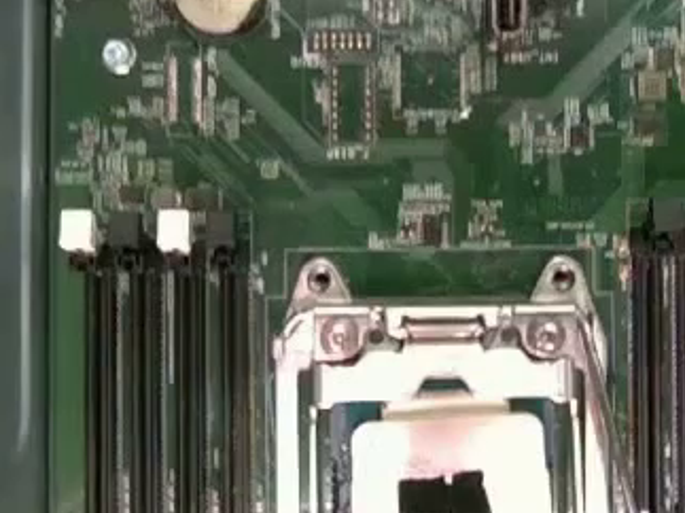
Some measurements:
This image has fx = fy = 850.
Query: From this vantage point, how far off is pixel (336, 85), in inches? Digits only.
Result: 7.7
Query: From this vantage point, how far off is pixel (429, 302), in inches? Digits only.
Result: 7.7
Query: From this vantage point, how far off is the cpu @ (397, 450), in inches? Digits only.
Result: 7.3
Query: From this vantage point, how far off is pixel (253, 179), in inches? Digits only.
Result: 7.8
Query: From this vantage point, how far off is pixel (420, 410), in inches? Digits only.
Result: 7.4
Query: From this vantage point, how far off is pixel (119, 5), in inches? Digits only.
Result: 7.7
